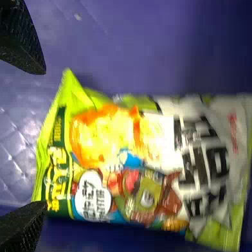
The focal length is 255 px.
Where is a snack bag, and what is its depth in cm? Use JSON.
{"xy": [150, 169], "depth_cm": 25.3}
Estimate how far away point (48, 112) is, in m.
0.309
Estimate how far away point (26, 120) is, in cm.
31.0
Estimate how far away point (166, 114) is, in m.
0.258
